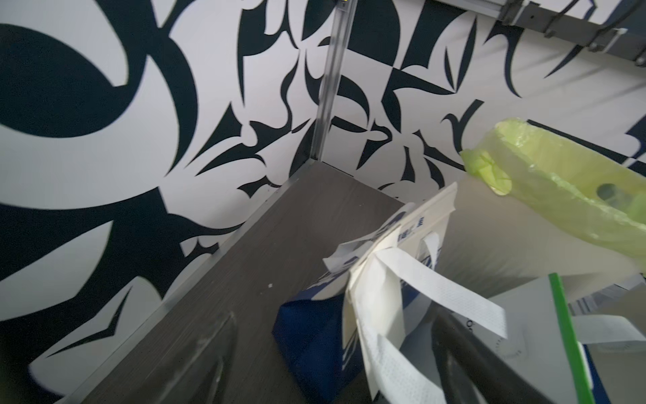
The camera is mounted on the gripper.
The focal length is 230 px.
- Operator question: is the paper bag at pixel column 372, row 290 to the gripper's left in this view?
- No.
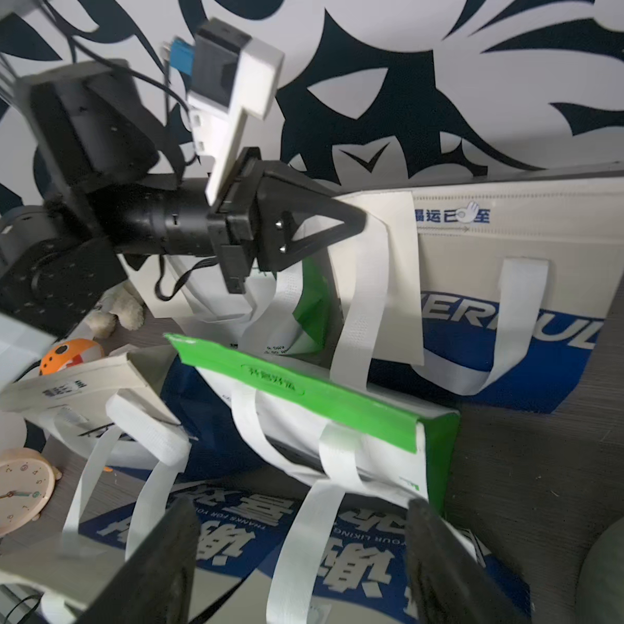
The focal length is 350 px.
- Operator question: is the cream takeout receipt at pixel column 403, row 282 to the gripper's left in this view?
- No.
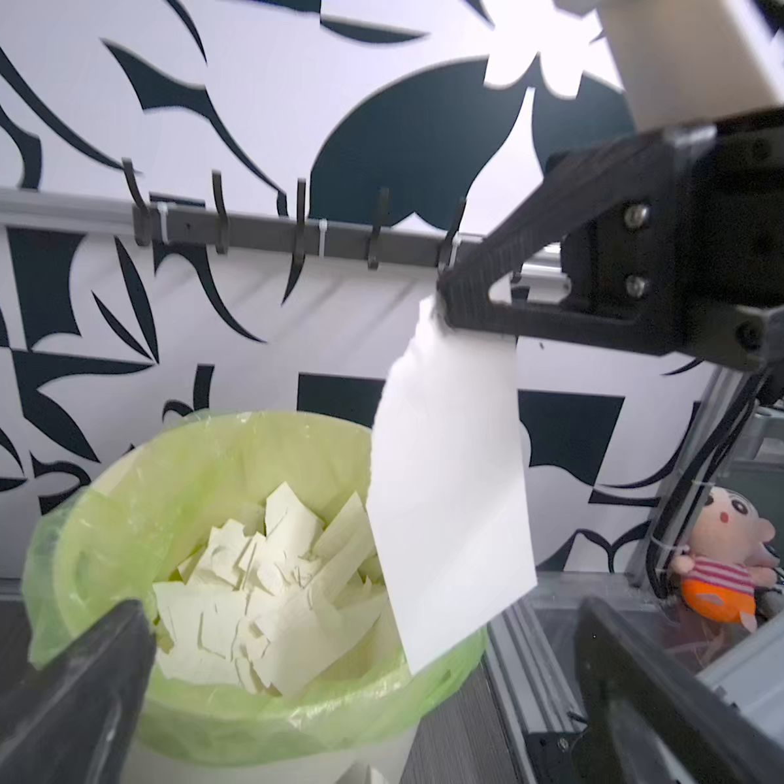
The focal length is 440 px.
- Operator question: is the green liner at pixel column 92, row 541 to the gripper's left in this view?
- Yes.
